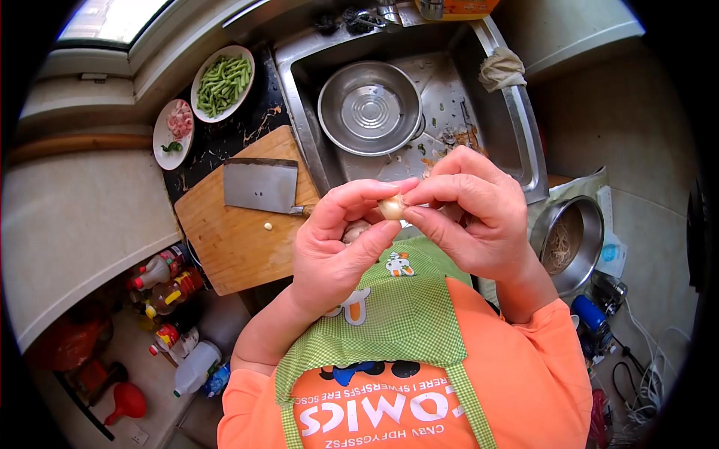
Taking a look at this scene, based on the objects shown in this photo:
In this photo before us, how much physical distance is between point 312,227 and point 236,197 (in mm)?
411

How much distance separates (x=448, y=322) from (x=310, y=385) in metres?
0.156

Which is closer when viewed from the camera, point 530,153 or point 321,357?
point 321,357

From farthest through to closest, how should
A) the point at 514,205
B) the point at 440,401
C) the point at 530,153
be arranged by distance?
the point at 530,153, the point at 440,401, the point at 514,205

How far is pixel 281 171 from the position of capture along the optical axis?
0.444 meters

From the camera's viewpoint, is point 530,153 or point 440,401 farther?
point 530,153

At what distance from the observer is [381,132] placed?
0.635m

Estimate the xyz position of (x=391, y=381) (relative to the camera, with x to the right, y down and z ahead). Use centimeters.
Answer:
(3.5, 13.7, 18.0)

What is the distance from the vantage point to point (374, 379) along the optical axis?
182mm

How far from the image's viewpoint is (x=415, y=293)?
25.0 centimetres

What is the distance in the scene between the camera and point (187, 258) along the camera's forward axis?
1.859 ft

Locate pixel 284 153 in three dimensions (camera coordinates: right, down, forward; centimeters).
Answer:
(-14.4, -16.5, 44.1)

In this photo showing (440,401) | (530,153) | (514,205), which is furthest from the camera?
(530,153)

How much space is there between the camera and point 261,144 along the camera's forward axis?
0.440m

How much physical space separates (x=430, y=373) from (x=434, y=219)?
14.9cm

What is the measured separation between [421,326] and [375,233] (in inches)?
4.73

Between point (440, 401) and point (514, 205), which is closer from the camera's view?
point (514, 205)

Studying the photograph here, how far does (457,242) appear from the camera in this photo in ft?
0.475

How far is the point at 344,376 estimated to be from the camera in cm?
18.6

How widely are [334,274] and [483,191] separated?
0.115 m

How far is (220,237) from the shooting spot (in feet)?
1.735

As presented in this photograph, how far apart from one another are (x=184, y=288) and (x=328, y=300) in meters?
0.599

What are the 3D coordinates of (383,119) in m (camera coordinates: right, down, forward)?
(0.090, -0.355, 0.648)
